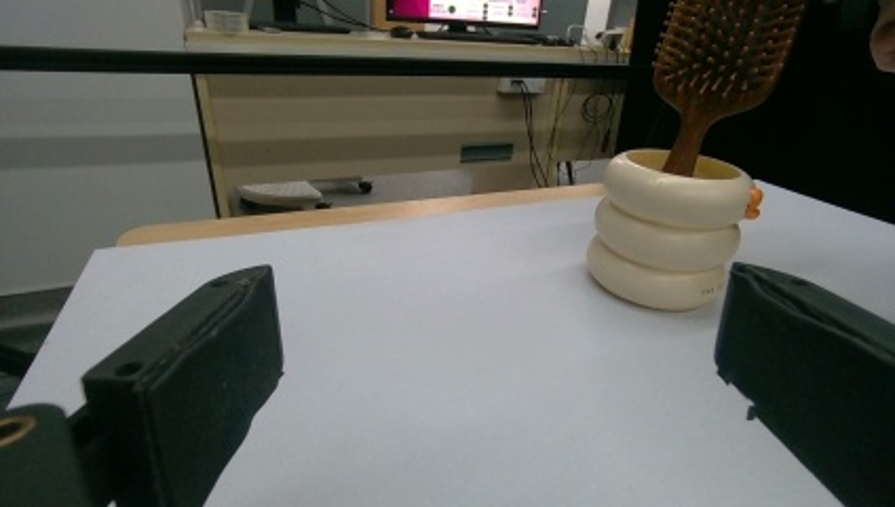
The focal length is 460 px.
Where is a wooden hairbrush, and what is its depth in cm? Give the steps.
Position in the image: (729, 36)
Edge pixels: (656, 61), (767, 96)
Apparent span = sqrt((767 - 656)^2 + (96 - 61)^2) = 116 px
Actual span: about 7.9 cm
Depth = focal length * actual span / apparent span = 460 * 7.9 / 116 = 31.3 cm
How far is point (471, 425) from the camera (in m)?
0.231
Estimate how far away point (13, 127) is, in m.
1.080
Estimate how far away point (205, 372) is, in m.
0.067
